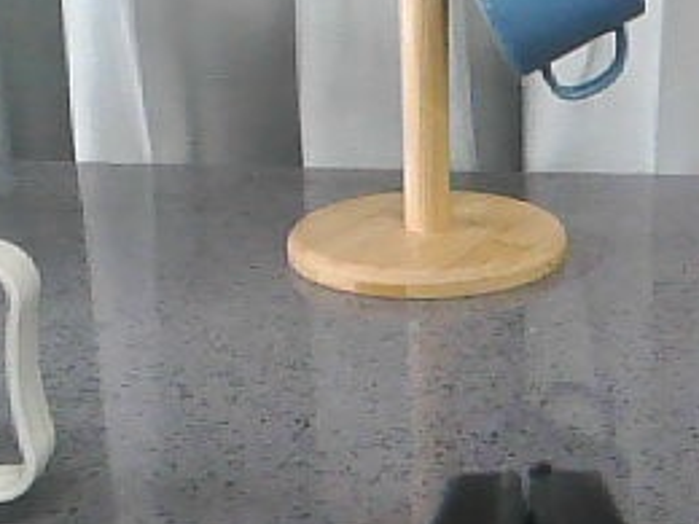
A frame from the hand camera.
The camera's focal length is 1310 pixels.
* **the spot at (30, 200)-the spot at (383, 447) closer to camera:** The spot at (383, 447).
* **direct distance the spot at (485, 519)–the spot at (471, 92):** 664 mm.
* **the spot at (573, 487) compared to the spot at (111, 423), nearer:** The spot at (573, 487).
* **the spot at (657, 213) distance from viewpoint:** 665 mm.
* **range to the spot at (471, 92):** 753 mm.
